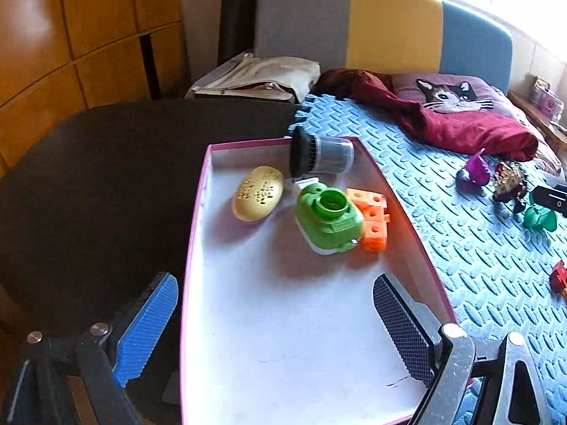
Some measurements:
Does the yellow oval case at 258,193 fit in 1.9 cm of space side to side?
no
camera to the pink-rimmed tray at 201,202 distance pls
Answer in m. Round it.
around 0.24 m
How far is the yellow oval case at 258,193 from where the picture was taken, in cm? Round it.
around 24 cm
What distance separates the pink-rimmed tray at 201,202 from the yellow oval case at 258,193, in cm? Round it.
around 6 cm
